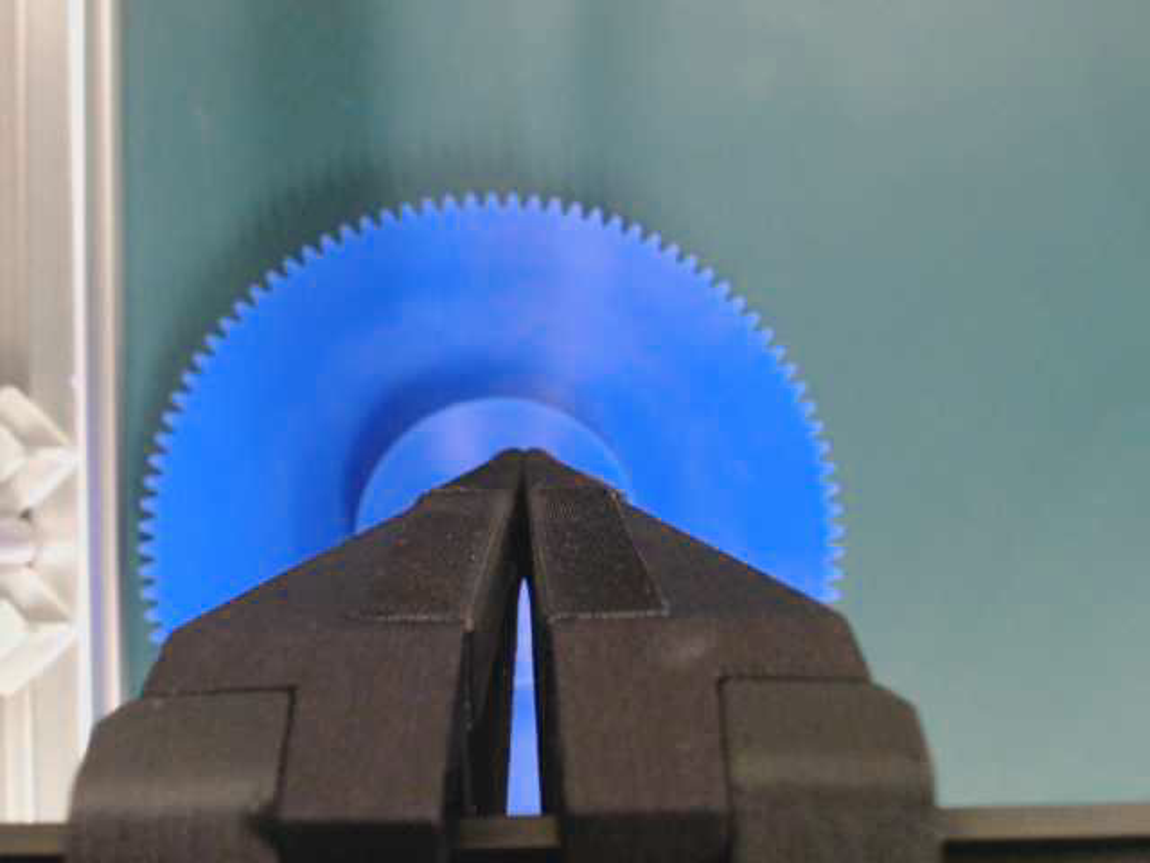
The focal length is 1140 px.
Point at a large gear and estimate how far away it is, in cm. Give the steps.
Pixel: (444, 333)
Edges: (164, 426), (801, 388)
Size in pixels = √((801 - 164)² + (426 - 388)²) = 638 px
True size ≈ 14.5 cm
Distance from the camera = focal length × true size / size in pixels = 1140 × 14.5 / 638 = 25.9 cm
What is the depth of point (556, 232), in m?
0.26
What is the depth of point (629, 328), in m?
0.26
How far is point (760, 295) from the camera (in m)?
0.28
